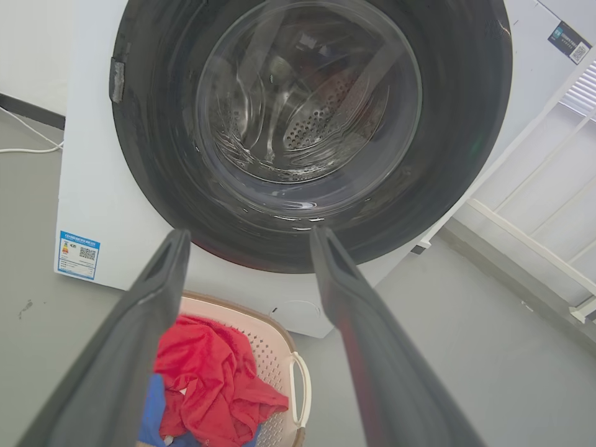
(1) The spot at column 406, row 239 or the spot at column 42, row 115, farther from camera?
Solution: The spot at column 42, row 115.
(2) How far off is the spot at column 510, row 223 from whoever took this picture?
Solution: 167.9 cm.
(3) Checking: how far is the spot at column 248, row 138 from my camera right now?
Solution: 46.9 cm.
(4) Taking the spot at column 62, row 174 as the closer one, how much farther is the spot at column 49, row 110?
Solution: 45.4 cm.
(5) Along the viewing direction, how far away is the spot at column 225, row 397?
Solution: 47.2 cm.
